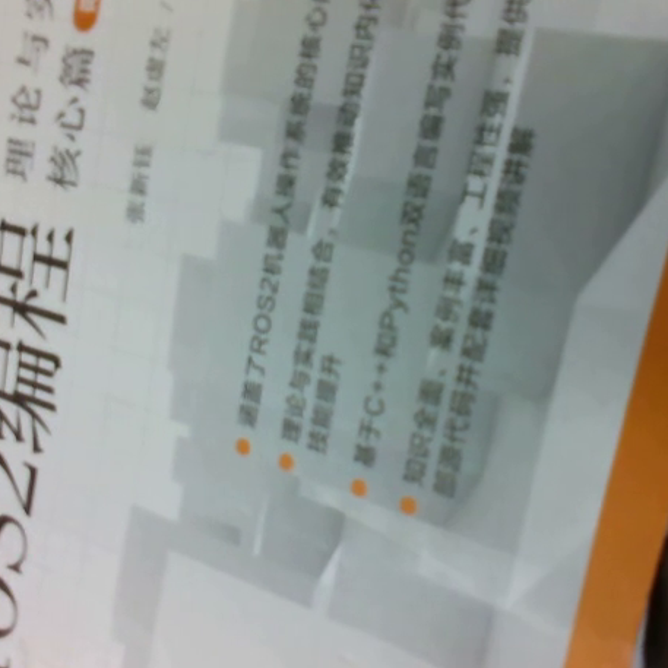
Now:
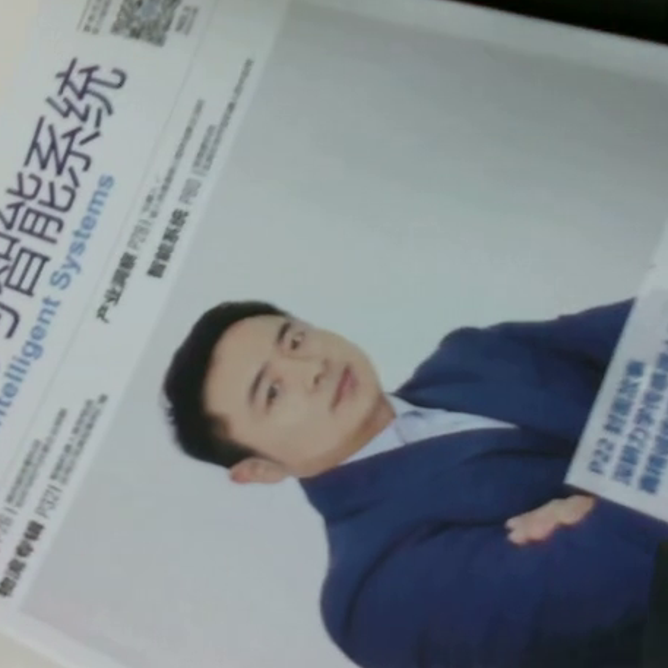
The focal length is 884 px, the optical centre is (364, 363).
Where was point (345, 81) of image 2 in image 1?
out of view
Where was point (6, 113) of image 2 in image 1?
out of view
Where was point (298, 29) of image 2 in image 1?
out of view
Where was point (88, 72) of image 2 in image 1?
out of view
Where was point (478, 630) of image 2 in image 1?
out of view
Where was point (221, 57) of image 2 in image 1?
out of view
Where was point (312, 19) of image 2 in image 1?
out of view
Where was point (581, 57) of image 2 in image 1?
out of view
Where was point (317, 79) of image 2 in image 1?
out of view
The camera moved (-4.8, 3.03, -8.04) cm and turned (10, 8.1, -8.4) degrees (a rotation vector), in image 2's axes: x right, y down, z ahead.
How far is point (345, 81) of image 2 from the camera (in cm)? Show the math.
In image 1: out of view, so can't triangulate
Estimated depth ≈ 26.2 cm
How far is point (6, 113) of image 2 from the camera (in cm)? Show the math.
In image 1: out of view, so can't triangulate
Estimated depth ≈ 29.8 cm
